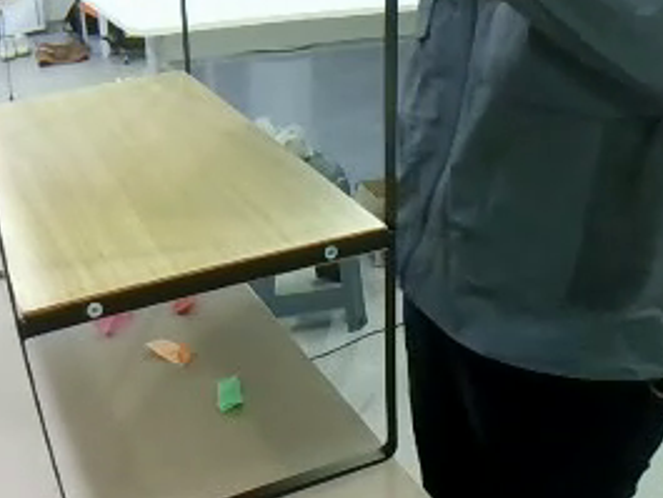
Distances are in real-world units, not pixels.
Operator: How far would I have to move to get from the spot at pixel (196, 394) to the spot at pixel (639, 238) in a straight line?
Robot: 336 mm
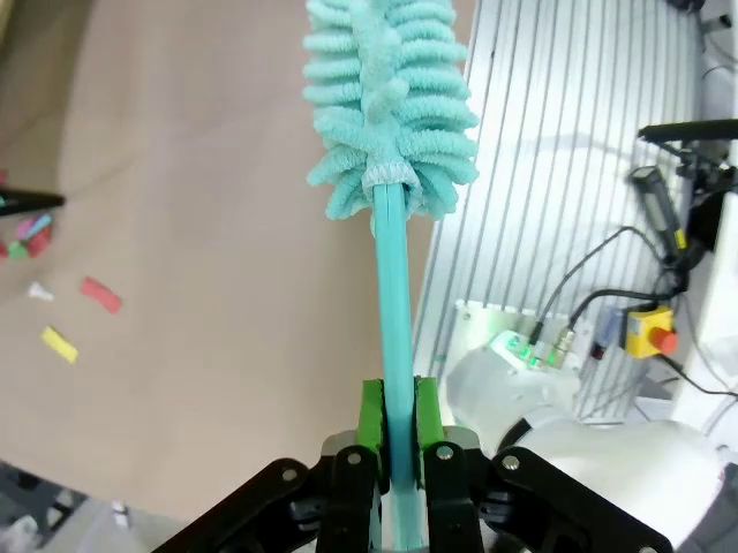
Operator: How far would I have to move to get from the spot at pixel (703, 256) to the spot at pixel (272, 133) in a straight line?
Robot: 697 mm
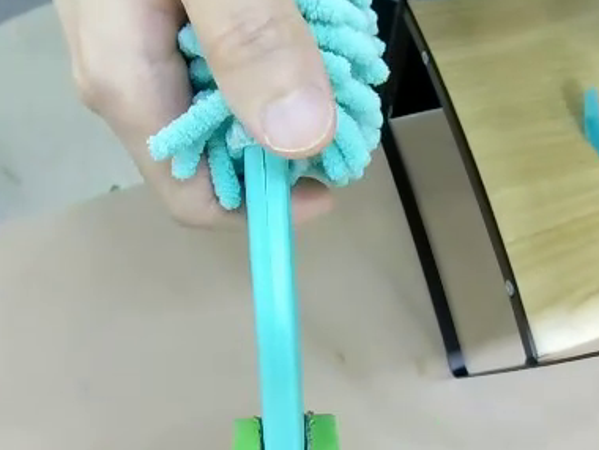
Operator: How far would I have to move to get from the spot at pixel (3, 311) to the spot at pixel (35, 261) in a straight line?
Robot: 50 mm
